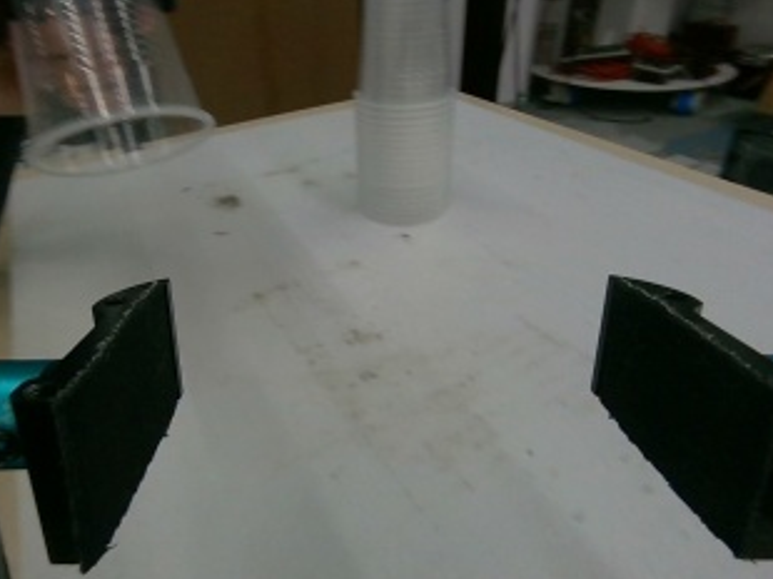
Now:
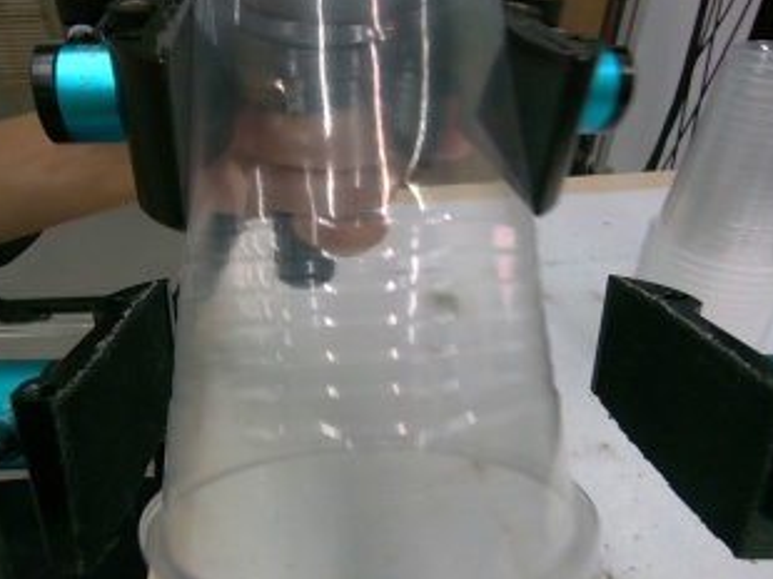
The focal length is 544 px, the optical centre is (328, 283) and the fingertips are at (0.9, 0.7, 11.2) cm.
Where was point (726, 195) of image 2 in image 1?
[393, 55]
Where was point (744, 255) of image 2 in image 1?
[415, 97]
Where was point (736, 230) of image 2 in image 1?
[406, 80]
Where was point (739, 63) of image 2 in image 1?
out of view
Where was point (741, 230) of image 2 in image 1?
[409, 79]
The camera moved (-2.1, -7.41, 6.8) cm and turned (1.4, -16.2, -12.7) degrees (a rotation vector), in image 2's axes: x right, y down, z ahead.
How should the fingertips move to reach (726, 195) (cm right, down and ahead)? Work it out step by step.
In image 1: (393, 55)
Lens distortion: small
With the camera's turn undone = (393, 55) rotated by (-1.4, 16.2, 12.7) degrees = (610, 90)
Shift in x = 610 - 726 = -116 px
Pixels from centre = 610 - 328 = 282 px
Depth = (focal length * move right - pixels from centre * move ahead) / shift = (544 * (-2.1) - 282 * 6.8) / (-116) = (-1142.4 - 1917.6) / (-116) = -3060 / (-116) = 26.4 cm
Right of the camera ~ 19.6 cm
Down from the camera ~ -4.3 cm
Offset = (right, down, depth) - fingertips = (19.6, -4.3, 26.4) - (0.9, 0.7, 11.2) = (18.7, -5.0, 15.2) cm
Would closing now pinch that exact spot? no
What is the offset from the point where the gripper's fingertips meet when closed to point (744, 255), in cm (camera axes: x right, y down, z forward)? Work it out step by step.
In image 1: (415, 97)
Lens distortion: small
With the camera's turn undone = (415, 97) rotated by (-1.4, 16.2, 12.7) degrees = (625, 137)
Shift in x = 625 - 744 = -119 px
Pixels from centre = 625 - 328 = 297 px
Depth = (focal length * move right - pixels from centre * move ahead) / shift = (544 * (-2.1) - 297 * 6.8) / (-119) = (-1142.4 - 2019.6) / (-119) = -3162 / (-119) = 26.6 cm
Right of the camera ~ 20.6 cm
Down from the camera ~ -1.4 cm
Offset = (right, down, depth) - fingertips = (20.6, -1.4, 26.6) - (0.9, 0.7, 11.2) = (19.7, -2.1, 15.4) cm
Would closing now pinch that exact spot? no
